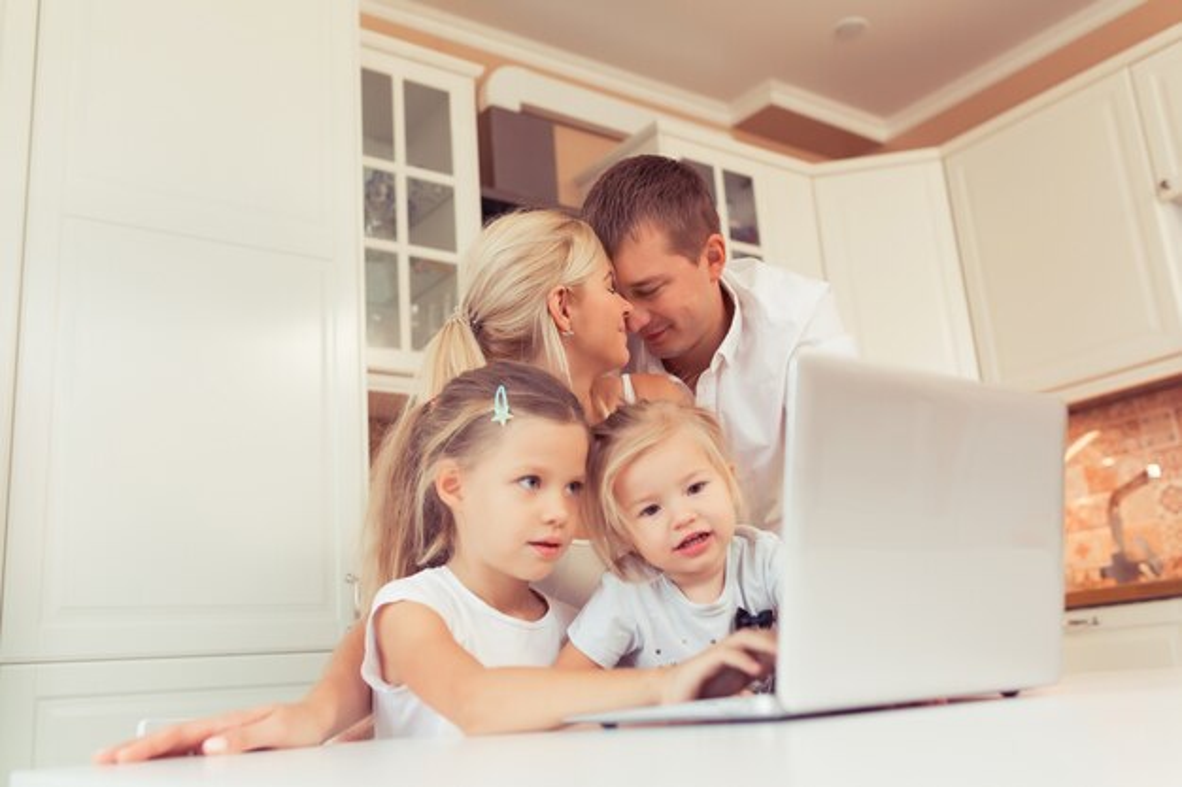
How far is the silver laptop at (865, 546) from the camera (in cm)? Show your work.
Edges: (603, 721), (1061, 400)
Physical size ≈ 28.7 cm
Size in the image = √((1061 - 603)² + (721 - 400)²) = 559 px
Focal length ≈ 1090 px
Distance from the camera = focal length × physical size / size in the image = 1090 × 28.7 / 559 = 56.0 cm
